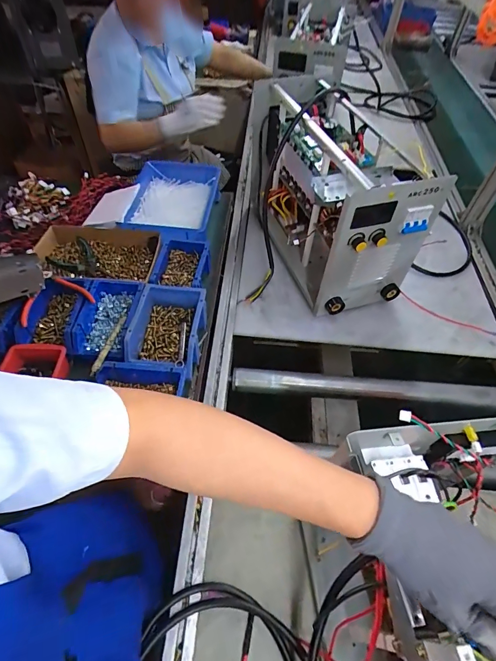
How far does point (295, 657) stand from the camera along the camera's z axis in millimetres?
464

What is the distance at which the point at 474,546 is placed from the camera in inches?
11.23

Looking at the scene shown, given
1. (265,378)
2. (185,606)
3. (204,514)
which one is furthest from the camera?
(265,378)

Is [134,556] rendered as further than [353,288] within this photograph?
No

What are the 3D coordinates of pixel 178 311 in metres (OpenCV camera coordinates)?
(-0.140, -0.039, 0.743)

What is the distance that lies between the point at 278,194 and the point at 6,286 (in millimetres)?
617

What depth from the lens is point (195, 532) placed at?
56.1cm

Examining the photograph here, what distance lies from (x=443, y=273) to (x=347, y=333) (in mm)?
333

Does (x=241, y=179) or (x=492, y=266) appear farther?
(x=241, y=179)

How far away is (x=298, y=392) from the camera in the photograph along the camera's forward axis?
0.75 meters

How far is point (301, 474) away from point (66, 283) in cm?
62.0

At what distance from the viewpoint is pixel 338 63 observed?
1023 millimetres

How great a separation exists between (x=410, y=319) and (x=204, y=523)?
0.58 meters

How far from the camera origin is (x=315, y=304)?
777 mm

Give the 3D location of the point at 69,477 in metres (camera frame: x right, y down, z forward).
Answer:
(-0.113, 0.094, 0.234)

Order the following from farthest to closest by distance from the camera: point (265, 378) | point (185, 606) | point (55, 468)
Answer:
point (265, 378), point (185, 606), point (55, 468)

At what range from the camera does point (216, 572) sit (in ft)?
1.74

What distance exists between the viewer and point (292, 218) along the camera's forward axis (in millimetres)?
930

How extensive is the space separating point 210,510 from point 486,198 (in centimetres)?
97.7

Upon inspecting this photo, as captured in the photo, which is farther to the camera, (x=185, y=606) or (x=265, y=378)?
(x=265, y=378)

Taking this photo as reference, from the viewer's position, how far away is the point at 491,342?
30.67 inches

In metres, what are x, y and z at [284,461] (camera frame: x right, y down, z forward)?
(0.028, 0.100, 0.278)

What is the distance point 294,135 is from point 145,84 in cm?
55.2
